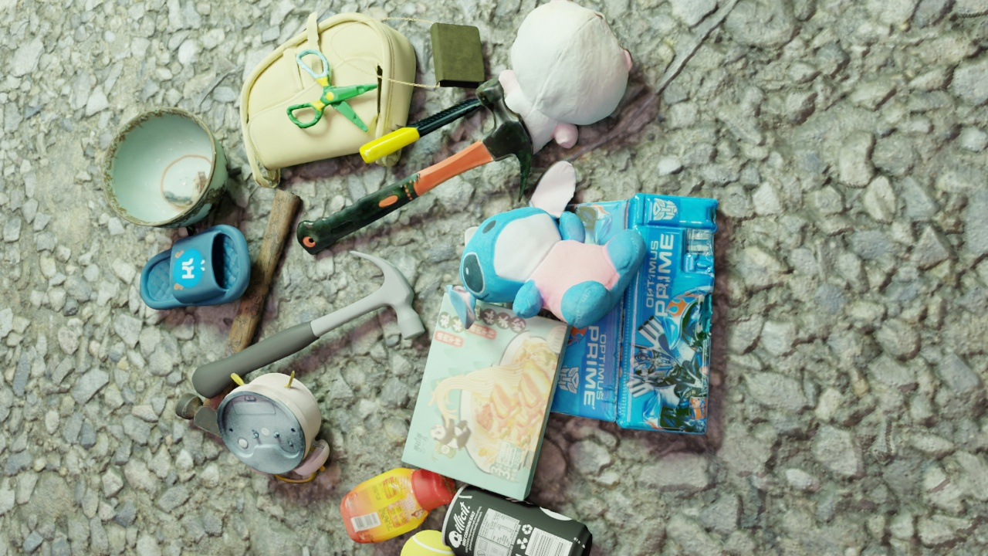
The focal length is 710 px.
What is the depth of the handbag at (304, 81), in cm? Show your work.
Endpoints: (239, 100), (411, 100)
Actual size ≈ 21.6 cm
Size in the image = 411 − 239 = 172 px
Distance from the camera = focal length × actual size / size in the image = 710 × 21.6 / 172 = 89.2 cm
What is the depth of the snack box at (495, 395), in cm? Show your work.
Endpoints: (508, 308), (465, 483)
Actual size ≈ 19.8 cm
Size in the image = √((508 − 465)² + (483 − 308)²) = 180 px
Distance from the camera = focal length × actual size / size in the image = 710 × 19.8 / 180 = 78.1 cm
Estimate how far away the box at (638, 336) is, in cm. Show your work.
Endpoints: (643, 194), (628, 429)
Actual size ≈ 24.9 cm
Size in the image = √((643 − 628)² + (429 − 194)²) = 235 px
Distance from the camera = focal length × actual size / size in the image = 710 × 24.9 / 235 = 75.2 cm
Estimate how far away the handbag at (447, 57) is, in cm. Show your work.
Endpoints: (388, 79), (485, 79)
Actual size ≈ 11.3 cm
Size in the image = 485 − 388 = 97 px
Distance from the camera = focal length × actual size / size in the image = 710 × 11.3 / 97 = 82.7 cm
